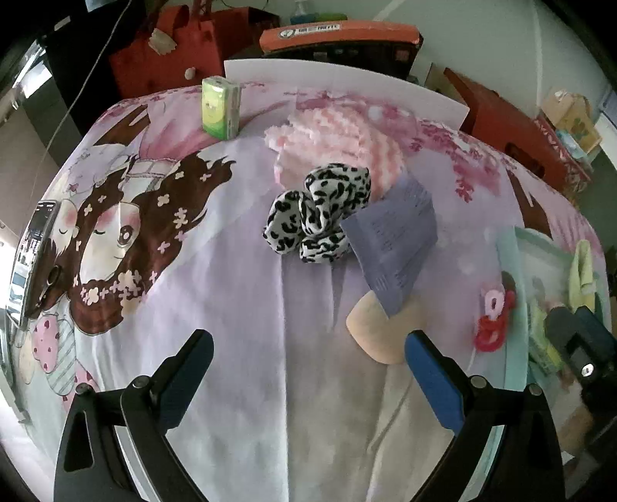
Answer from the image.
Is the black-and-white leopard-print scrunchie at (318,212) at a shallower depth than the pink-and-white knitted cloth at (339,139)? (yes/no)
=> Yes.
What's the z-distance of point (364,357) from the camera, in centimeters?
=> It's 13.8 cm away.
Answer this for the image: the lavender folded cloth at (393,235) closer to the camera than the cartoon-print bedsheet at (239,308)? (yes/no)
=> Yes.
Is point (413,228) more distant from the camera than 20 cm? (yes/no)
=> No.
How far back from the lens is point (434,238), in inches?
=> 5.8 in.
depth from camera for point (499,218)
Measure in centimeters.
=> Around 20.1 cm.
